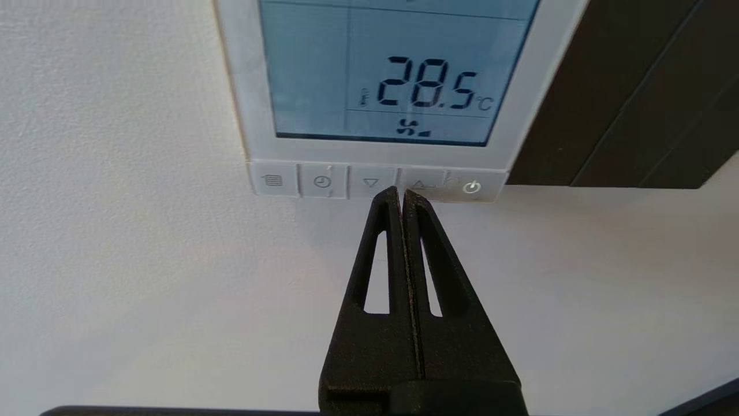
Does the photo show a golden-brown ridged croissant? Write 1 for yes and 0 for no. 0
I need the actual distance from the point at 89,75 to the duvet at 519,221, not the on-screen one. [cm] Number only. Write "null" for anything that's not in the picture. null
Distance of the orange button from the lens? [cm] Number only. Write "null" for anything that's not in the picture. null
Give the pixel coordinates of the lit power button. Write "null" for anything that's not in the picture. 471,188
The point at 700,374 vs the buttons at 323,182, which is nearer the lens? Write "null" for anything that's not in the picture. buttons at 323,182
